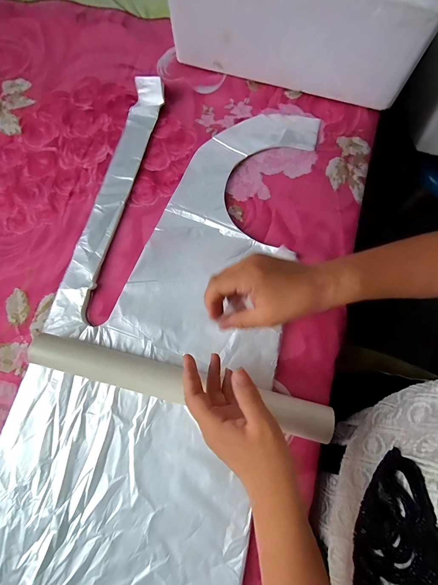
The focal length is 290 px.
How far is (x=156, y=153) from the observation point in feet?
1.56

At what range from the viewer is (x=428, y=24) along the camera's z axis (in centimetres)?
35.1

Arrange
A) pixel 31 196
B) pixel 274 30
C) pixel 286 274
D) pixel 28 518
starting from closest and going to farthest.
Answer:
pixel 286 274 → pixel 28 518 → pixel 274 30 → pixel 31 196

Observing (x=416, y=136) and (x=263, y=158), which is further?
(x=416, y=136)

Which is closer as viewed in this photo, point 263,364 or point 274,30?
point 263,364

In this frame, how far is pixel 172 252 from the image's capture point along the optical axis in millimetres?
416

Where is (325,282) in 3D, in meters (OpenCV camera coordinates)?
(0.098, -0.009, 0.268)

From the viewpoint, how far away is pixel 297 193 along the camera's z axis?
448 millimetres

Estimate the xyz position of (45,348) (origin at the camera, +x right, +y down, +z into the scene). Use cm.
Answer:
(-21.0, 6.8, 35.4)

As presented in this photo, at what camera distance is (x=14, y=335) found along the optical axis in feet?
1.31

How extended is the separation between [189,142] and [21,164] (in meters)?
0.28

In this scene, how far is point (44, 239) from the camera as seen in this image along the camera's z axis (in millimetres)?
438

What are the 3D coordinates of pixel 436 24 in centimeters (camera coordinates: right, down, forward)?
(26.1, -32.2, 35.1)

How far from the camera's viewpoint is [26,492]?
337 mm

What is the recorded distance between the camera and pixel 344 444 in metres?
0.36

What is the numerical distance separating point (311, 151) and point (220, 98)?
0.18 metres

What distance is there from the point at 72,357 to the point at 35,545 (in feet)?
0.68

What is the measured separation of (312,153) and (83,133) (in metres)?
0.38

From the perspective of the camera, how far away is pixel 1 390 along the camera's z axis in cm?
37.9

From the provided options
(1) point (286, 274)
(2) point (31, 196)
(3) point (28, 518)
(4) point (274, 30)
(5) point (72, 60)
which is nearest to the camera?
(1) point (286, 274)

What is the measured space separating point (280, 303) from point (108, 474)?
0.28 m

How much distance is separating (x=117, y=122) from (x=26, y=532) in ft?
1.92

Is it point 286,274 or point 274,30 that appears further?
point 274,30
